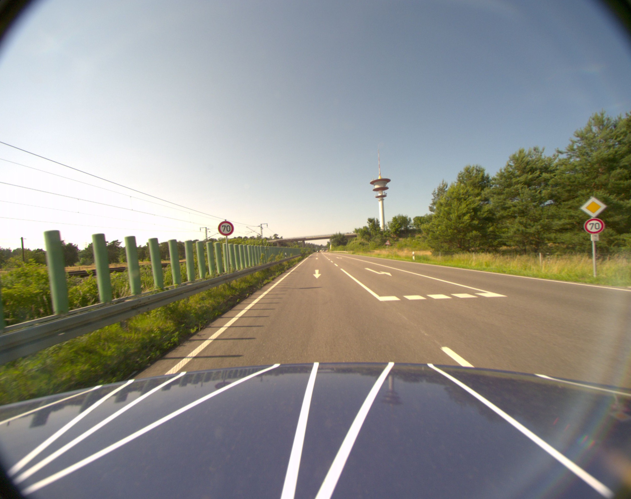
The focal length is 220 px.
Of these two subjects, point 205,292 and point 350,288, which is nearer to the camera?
point 205,292

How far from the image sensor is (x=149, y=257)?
5.05 m

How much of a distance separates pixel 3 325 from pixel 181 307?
10.9 feet

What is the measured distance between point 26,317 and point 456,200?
3040 cm

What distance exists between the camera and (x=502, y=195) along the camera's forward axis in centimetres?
2420

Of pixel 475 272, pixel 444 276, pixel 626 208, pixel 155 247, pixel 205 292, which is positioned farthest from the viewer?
pixel 626 208

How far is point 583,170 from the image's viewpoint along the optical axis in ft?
58.5

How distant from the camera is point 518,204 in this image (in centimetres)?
2092

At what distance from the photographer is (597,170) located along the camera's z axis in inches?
692

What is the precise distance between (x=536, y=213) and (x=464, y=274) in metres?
14.2

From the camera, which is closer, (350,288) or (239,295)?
(239,295)

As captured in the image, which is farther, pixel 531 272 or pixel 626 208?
pixel 626 208

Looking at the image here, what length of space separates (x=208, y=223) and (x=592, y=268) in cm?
1667

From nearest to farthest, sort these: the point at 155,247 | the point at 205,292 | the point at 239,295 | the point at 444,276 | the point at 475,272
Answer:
the point at 155,247
the point at 205,292
the point at 239,295
the point at 444,276
the point at 475,272

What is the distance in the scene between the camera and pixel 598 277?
29.9ft

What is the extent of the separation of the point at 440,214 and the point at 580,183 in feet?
35.3

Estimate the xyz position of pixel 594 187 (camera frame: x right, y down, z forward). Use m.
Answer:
(23.30, -5.44, 18.59)

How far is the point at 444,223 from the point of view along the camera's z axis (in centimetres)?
2449

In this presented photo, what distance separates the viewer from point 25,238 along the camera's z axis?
1044 inches

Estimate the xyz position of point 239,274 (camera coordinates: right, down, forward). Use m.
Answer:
(-3.28, 0.95, 9.46)

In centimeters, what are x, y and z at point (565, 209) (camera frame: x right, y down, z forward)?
(2181, -374, 1942)

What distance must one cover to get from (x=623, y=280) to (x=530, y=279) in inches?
111

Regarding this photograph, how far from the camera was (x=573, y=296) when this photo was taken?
683cm
